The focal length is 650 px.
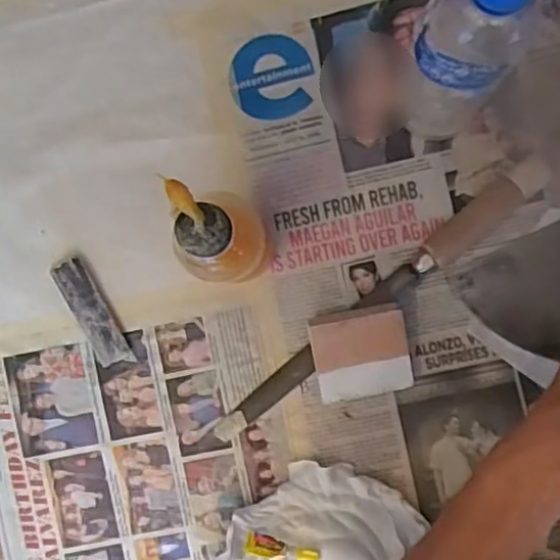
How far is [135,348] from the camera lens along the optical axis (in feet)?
1.72

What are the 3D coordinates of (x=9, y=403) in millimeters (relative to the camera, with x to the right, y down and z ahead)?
(-225, 102, 535)

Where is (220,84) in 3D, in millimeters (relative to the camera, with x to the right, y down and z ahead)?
(-49, -158, 535)

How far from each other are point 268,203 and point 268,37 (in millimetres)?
135

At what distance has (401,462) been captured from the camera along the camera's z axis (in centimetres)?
50.3

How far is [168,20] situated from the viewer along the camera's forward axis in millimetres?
540

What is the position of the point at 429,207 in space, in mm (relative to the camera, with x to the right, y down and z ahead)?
(117, -56, 513)

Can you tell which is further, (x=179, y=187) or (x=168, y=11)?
(x=168, y=11)

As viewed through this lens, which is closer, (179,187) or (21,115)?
(179,187)

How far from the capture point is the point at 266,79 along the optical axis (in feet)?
1.73

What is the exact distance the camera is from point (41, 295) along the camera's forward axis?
1.736 ft

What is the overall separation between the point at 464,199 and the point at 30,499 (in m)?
0.43

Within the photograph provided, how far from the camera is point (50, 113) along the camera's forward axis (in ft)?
1.80

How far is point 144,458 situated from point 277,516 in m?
0.12

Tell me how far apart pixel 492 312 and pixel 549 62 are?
19.5cm

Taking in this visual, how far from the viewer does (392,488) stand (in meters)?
0.50

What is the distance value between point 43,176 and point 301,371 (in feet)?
0.88

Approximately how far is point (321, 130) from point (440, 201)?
0.360 feet

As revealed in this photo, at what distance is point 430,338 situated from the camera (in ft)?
1.66

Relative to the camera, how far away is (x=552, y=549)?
0.48 m

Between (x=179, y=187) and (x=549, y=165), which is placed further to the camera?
(x=549, y=165)
